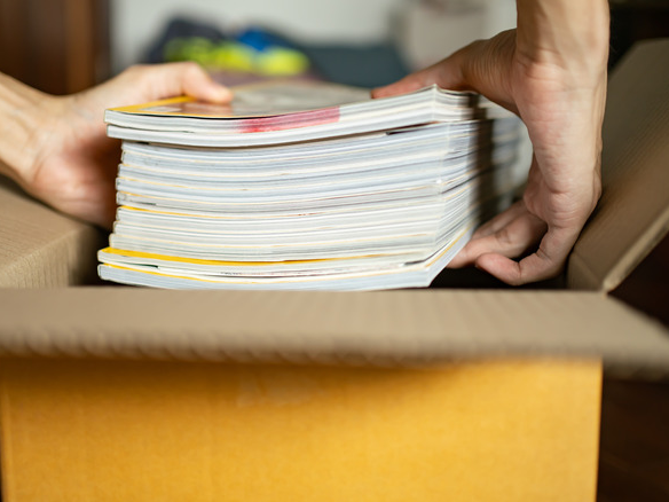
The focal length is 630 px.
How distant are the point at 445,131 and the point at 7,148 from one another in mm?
504

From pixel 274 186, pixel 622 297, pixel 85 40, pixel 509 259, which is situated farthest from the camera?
pixel 85 40

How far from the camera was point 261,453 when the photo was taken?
48 cm

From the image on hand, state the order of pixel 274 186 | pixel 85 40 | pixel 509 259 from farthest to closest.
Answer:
pixel 85 40
pixel 509 259
pixel 274 186

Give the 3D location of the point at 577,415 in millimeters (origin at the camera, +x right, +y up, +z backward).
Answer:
(183, -124, -482)

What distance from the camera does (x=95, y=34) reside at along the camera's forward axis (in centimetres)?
316

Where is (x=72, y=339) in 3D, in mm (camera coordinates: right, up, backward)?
(-142, -48, -335)

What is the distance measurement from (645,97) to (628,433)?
2.31 ft

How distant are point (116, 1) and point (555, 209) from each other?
3.76 m

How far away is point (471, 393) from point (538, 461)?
2.9 inches

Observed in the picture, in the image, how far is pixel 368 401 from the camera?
475mm

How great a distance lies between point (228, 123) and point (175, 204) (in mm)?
98

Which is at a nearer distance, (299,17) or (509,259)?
(509,259)

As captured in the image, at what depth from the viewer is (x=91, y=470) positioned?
0.49 meters

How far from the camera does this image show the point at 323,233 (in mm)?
559

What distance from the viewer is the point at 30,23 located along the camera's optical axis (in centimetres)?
267

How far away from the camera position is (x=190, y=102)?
2.44ft

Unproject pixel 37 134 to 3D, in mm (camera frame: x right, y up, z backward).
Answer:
(-355, 139, -734)

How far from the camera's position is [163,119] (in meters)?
0.55

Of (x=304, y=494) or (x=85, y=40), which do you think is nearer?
(x=304, y=494)

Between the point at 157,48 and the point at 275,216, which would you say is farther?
the point at 157,48

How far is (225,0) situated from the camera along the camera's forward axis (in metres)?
3.83

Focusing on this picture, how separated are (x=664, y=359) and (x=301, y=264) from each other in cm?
31
